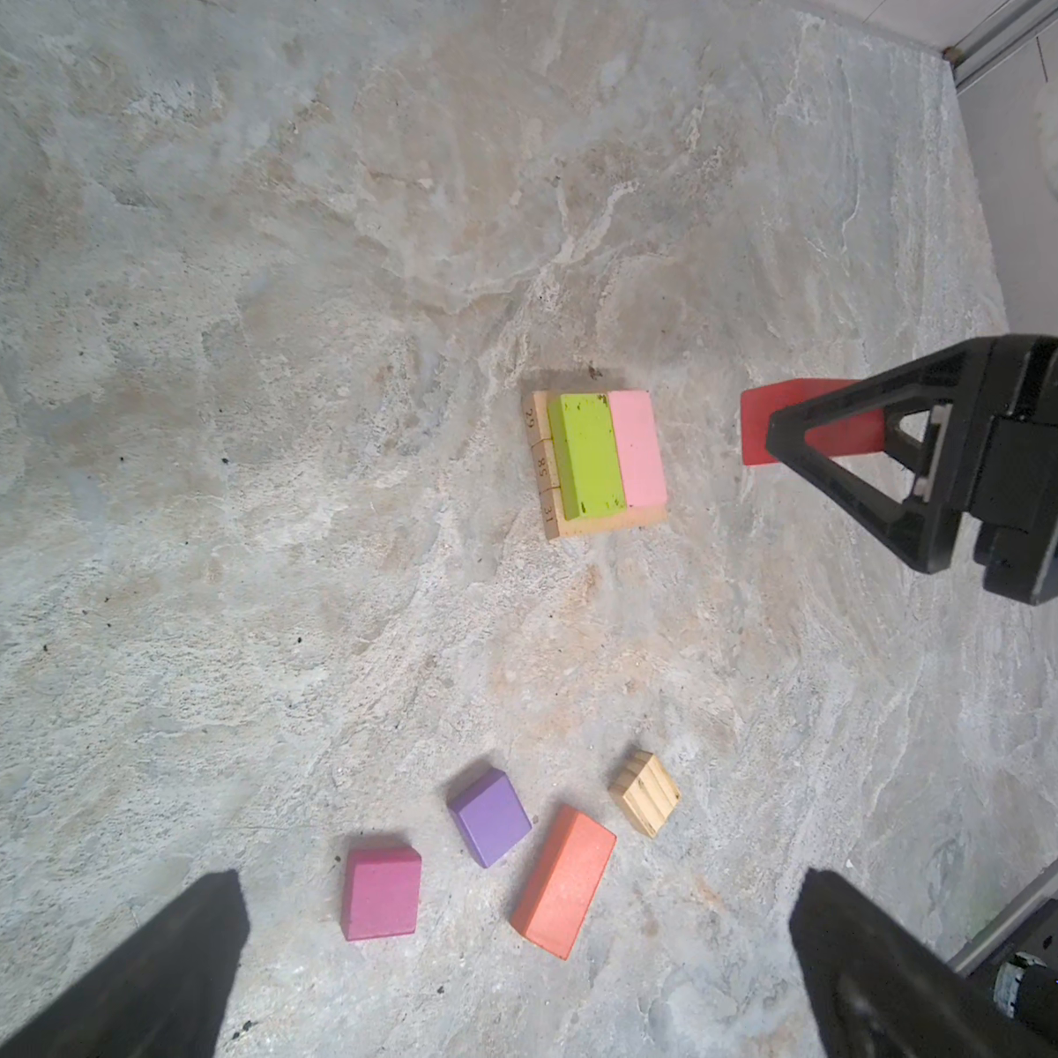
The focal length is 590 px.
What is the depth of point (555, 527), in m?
0.32
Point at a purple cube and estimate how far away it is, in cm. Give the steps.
Location: (488, 809)
Endpoints: (470, 786), (512, 846)
Size in the image = sqrt((512 - 470)**2 + (846 - 786)**2) = 73 px
True size ~ 3.4 cm
Distance from the camera = focal length * true size / size in the image = 590 * 3.4 / 73 = 27.5 cm
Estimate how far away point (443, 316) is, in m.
0.31
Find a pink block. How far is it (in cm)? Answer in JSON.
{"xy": [629, 402], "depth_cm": 32.3}
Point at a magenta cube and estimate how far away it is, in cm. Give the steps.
Location: (382, 887)
Endpoints: (345, 891), (418, 897)
Size in the image = sqrt((418 - 345)**2 + (897 - 891)**2) = 73 px
True size ~ 3.1 cm
Distance from the camera = focal length * true size / size in the image = 590 * 3.1 / 73 = 25.1 cm
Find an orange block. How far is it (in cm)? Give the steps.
Location: (563, 883)
Endpoints: (534, 869), (594, 894)
Size in the image = sqrt((594 - 534)**2 + (894 - 869)**2) = 65 px
True size ~ 3.3 cm
Distance from the camera = focal length * true size / size in the image = 590 * 3.3 / 65 = 30.0 cm
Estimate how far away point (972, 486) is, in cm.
17.3
